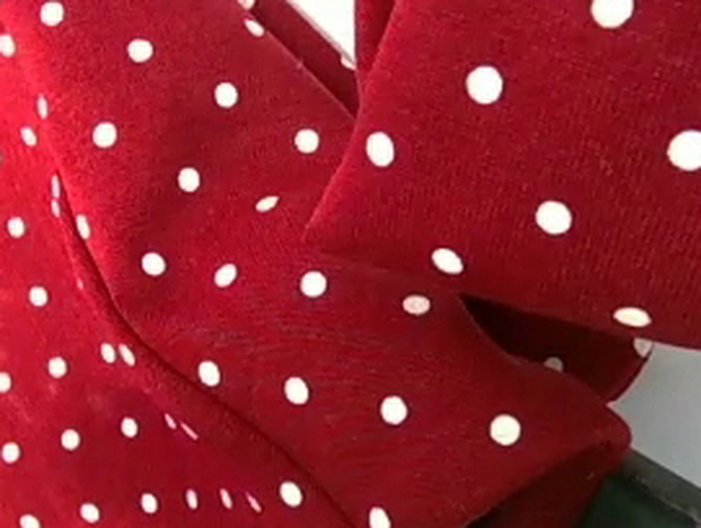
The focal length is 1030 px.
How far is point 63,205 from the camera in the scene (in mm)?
164

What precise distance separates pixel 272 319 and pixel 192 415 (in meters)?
0.024

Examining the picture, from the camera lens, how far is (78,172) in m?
0.150

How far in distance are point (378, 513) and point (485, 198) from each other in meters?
0.058

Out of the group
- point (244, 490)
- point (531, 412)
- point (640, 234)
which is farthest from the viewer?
point (244, 490)

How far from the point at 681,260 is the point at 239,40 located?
8.1 cm

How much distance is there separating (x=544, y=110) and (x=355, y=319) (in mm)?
55

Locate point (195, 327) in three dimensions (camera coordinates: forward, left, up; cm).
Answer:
(14.4, 2.2, -0.9)

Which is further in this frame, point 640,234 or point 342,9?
point 342,9

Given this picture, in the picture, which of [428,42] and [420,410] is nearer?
[428,42]

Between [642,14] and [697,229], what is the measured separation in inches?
0.71

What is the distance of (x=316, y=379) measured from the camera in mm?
137

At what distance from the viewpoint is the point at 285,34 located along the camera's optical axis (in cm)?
15.1

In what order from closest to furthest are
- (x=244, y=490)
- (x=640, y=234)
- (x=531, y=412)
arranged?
(x=640, y=234) → (x=531, y=412) → (x=244, y=490)

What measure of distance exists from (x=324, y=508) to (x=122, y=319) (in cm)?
4.2

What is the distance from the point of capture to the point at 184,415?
154mm

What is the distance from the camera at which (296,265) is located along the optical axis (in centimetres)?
14.1

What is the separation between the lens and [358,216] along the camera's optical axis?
0.326ft

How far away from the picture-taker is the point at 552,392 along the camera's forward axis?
12.7 centimetres

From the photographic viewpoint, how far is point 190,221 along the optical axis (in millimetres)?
147

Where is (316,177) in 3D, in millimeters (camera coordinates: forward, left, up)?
(143, 5, 12)

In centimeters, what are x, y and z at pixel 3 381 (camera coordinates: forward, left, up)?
(18.0, 6.2, -2.1)

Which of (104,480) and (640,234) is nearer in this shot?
(640,234)
